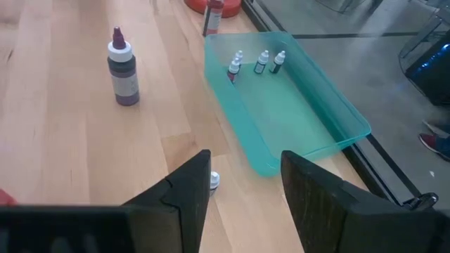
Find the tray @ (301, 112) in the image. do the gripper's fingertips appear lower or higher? lower
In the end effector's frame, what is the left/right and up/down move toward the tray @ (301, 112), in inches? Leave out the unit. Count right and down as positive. (5.3, 2.7)
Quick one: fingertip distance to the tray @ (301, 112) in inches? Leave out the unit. 13.6
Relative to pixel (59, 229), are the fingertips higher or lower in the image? higher
